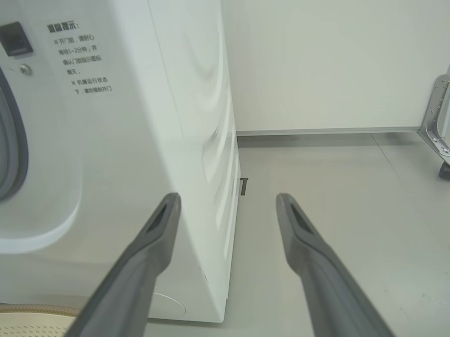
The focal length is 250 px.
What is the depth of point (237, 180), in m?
0.649
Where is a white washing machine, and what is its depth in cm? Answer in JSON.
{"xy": [139, 148], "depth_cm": 19.2}
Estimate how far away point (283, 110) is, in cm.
74.2
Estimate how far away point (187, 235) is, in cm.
25.4
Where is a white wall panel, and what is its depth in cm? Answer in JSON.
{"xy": [323, 64], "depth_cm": 64.2}
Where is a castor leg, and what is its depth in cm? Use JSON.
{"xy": [447, 157], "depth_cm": 60.8}
